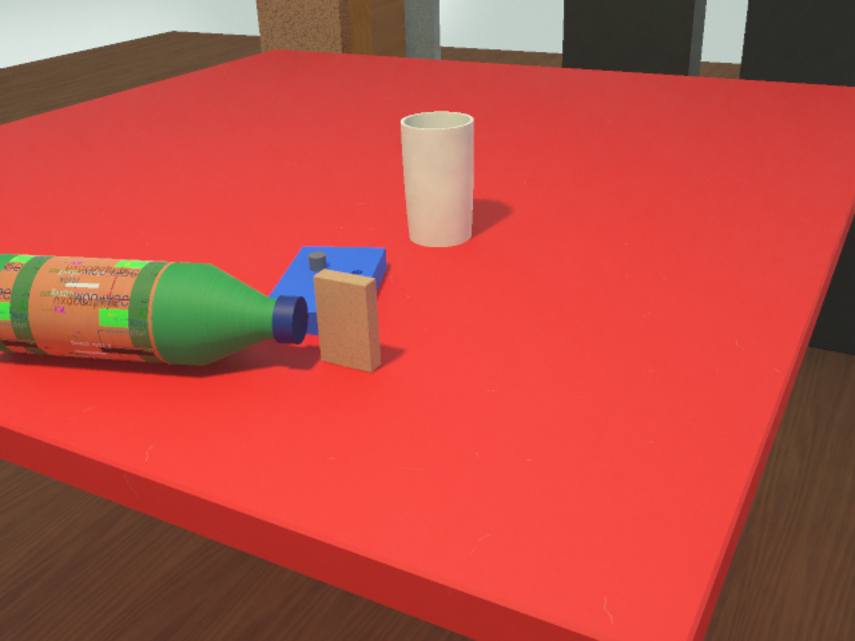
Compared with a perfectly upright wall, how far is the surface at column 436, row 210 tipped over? About 2°
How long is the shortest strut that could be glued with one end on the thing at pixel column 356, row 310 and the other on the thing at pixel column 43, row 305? About 0.9 cm
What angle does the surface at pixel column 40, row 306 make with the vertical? About 26°
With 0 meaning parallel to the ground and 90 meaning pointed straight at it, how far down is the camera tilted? About 26°
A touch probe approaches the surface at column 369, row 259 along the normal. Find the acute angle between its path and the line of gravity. About 0°
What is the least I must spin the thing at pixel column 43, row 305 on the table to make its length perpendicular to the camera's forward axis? About 11°
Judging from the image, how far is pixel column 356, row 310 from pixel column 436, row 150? About 21.3 cm
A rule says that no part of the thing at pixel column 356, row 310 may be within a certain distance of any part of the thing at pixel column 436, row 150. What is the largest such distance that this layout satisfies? About 19.1 cm
